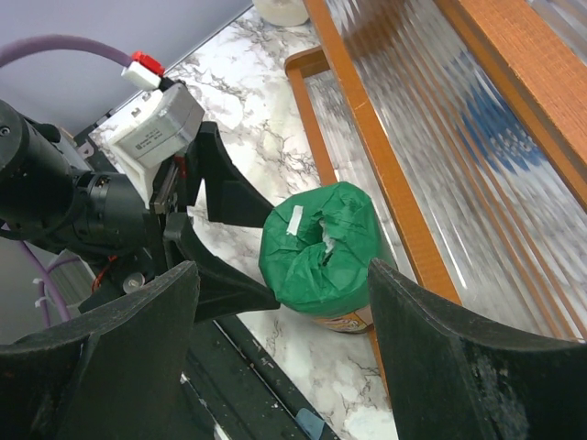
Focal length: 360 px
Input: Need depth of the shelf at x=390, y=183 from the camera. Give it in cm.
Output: Depth: 28.1 cm.
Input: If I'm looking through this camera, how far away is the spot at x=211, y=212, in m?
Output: I'd estimate 0.348 m.
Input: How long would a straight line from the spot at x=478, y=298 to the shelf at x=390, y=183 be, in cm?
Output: Around 18.9 cm, point to point.
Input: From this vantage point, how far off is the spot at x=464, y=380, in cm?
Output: I'd say 6.3 cm.
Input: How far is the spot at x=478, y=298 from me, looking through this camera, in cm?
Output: Around 37.7 cm.
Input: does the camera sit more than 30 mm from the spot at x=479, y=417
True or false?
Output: True.
